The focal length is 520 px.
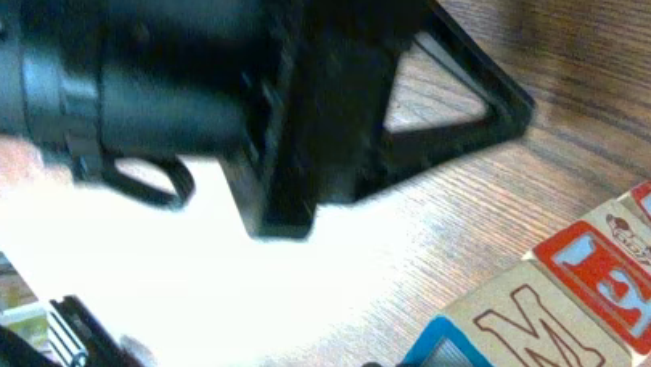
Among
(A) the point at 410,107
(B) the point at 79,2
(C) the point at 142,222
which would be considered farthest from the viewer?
(C) the point at 142,222

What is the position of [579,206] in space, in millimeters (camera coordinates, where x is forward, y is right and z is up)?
(182, 94, -9)

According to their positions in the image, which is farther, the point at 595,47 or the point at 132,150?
the point at 595,47

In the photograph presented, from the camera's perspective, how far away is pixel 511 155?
0.200m

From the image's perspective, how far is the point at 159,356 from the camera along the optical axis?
0.448 metres

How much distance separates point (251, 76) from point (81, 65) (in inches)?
1.36

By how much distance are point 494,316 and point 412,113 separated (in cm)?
14.4

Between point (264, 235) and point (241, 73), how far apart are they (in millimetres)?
38

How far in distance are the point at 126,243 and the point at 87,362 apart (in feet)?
0.424

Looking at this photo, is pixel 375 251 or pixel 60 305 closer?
pixel 375 251

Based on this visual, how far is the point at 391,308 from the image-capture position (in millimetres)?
256

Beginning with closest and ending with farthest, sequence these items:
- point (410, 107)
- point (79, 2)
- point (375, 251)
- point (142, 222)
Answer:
point (79, 2) → point (410, 107) → point (375, 251) → point (142, 222)

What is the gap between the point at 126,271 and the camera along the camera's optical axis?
468 mm

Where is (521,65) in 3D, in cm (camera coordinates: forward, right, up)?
(19.2, 7.5, 4.5)

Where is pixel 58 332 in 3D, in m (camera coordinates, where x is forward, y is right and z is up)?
(0.562, -0.270, -0.152)

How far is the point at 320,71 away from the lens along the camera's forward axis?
106 mm

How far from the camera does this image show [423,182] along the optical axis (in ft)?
0.761

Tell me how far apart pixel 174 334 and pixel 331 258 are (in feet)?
0.664

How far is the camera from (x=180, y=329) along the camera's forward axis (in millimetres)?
415

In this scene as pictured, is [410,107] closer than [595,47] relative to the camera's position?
No

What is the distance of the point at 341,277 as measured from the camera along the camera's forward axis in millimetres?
278

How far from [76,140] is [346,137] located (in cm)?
6.0

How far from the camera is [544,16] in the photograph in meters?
0.184
